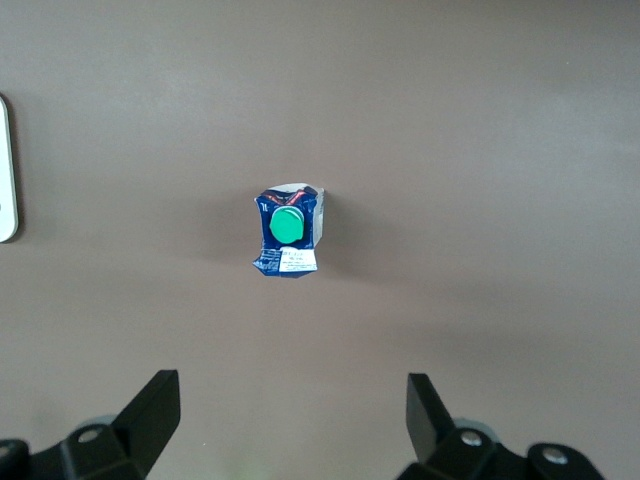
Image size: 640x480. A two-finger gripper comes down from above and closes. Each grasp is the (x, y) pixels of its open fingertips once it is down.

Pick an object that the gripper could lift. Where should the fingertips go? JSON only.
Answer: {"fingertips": [[254, 233], [324, 233]]}

